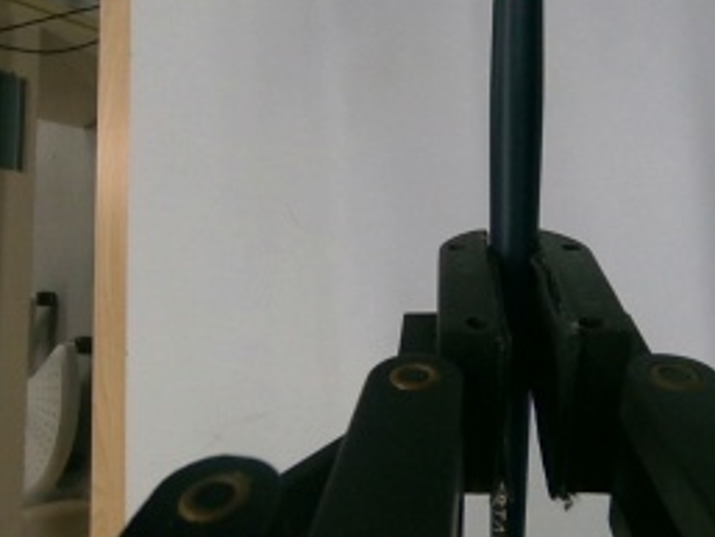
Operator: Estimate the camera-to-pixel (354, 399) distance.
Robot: About 26.0 cm
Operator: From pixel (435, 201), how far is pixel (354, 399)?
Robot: About 9.1 cm
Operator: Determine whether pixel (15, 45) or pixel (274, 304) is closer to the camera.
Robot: Pixel (274, 304)
